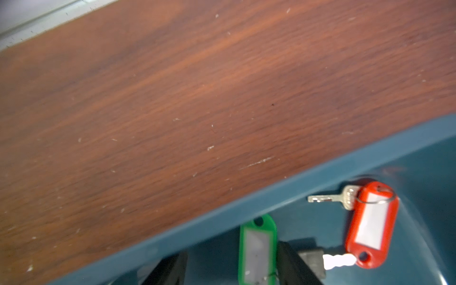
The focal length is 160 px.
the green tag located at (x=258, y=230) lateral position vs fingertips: 1.8 cm right
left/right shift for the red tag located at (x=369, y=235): 8.0 cm right
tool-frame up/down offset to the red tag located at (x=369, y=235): 0.8 cm up
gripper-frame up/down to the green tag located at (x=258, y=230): 0.7 cm up
